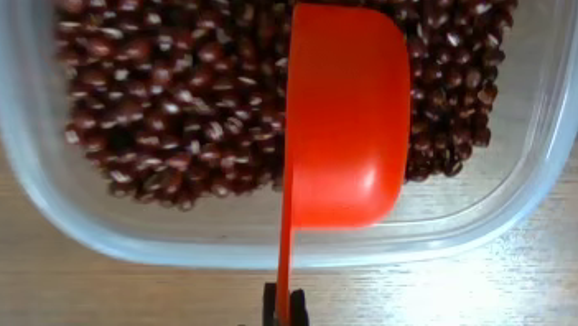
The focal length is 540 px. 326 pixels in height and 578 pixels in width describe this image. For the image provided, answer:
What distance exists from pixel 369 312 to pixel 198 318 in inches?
3.53

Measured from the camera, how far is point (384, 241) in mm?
246

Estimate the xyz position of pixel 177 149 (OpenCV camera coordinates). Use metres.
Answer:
(-0.035, -0.004, 0.169)

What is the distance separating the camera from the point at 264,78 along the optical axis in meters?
0.165

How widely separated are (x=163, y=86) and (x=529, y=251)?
20.0cm

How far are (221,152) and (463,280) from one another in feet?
0.531

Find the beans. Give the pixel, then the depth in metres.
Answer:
[170,50], 0.158 metres

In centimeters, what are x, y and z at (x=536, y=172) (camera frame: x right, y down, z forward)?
(7.3, 0.3, 15.7)

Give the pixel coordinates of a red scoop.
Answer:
(344, 116)

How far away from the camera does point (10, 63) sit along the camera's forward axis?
13.9 centimetres

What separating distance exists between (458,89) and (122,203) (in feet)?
0.369

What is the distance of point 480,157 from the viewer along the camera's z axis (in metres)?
0.235

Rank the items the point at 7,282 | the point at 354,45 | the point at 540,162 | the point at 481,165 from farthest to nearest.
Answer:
the point at 7,282
the point at 481,165
the point at 540,162
the point at 354,45

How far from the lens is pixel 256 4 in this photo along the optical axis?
0.155 m

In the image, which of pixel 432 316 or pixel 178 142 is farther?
pixel 432 316

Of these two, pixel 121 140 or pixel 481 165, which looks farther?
pixel 481 165

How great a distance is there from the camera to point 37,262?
260mm

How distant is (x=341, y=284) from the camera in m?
0.271

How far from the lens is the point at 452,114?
173 mm
